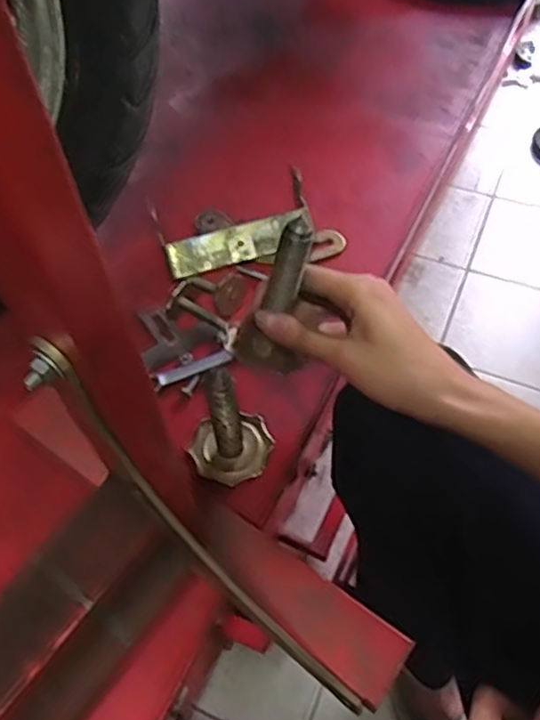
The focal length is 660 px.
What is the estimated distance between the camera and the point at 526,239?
4.004 feet

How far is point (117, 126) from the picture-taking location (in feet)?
1.49

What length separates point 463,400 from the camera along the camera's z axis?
1.232 ft

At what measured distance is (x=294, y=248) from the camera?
37.7 cm

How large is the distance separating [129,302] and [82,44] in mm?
193

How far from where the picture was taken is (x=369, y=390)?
0.39 metres

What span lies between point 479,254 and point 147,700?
1.02 meters

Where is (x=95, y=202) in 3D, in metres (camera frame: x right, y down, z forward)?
(-0.128, -0.116, 0.478)

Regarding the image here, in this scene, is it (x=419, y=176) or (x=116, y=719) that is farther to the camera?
(x=419, y=176)

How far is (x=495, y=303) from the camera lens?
1.15 m

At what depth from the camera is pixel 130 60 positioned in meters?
0.43

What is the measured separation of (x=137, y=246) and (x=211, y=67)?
28.8 cm

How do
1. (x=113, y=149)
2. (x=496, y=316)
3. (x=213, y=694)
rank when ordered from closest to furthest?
(x=113, y=149)
(x=213, y=694)
(x=496, y=316)

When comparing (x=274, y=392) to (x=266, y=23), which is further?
(x=266, y=23)

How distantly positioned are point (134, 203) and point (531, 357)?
741 mm

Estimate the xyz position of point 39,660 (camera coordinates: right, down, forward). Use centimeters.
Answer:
(-9.9, 13.0, 28.6)

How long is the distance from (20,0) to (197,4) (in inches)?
17.81

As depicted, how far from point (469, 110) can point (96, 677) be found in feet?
1.98

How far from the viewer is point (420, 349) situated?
0.38 m

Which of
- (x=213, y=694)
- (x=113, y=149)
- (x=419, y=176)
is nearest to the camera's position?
(x=113, y=149)

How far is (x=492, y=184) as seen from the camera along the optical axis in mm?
1306

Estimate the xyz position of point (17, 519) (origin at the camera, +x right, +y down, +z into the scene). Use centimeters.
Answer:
(-16.9, 10.6, 44.1)

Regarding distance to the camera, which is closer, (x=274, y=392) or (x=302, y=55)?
(x=274, y=392)
